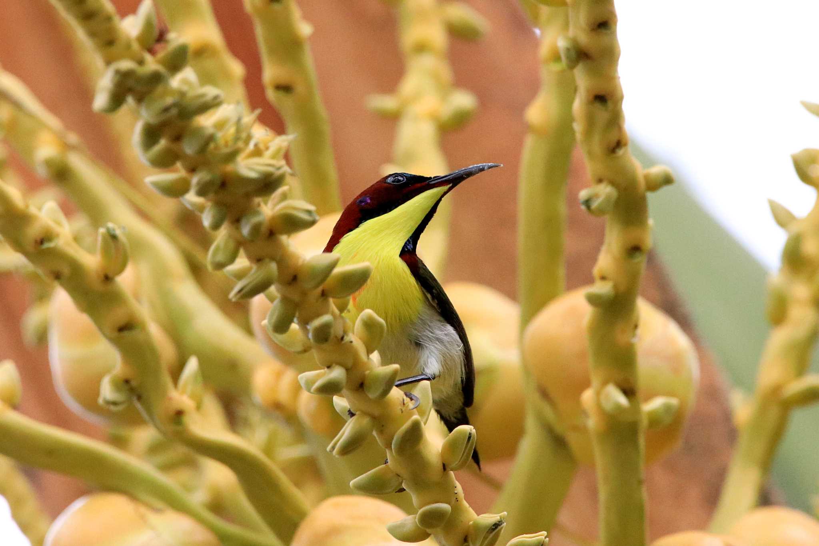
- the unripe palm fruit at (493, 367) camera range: 37 cm
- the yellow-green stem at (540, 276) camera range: 37 cm
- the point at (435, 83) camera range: 47 cm
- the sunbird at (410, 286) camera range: 27 cm
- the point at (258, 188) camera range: 21 cm
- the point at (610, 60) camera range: 26 cm
